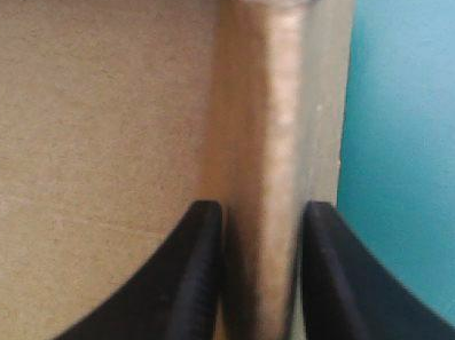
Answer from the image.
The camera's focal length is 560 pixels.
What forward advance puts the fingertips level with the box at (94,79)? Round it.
In the gripper's forward direction, the gap from the tips to the box at (94,79) measures 4 inches.
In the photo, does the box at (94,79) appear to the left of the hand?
Yes.
